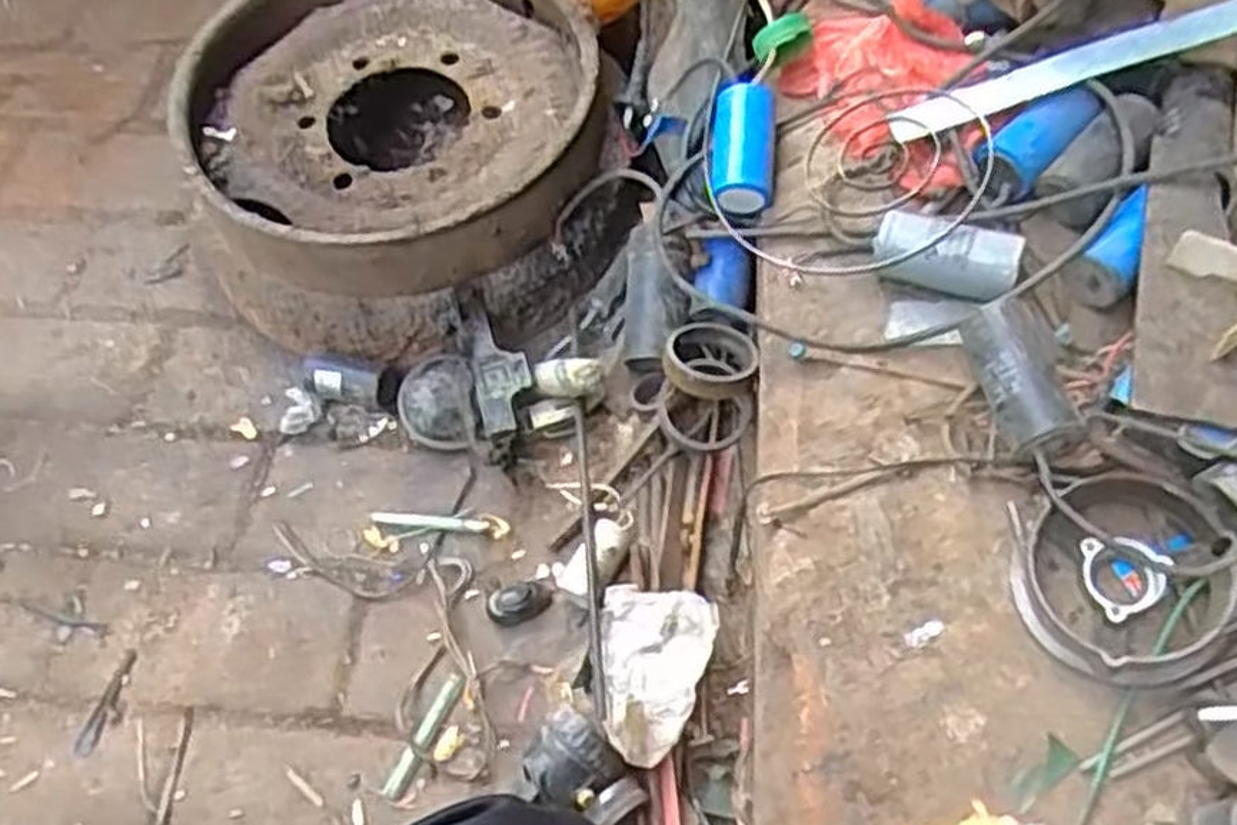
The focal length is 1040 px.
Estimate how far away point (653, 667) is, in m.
0.75
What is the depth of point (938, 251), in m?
0.75
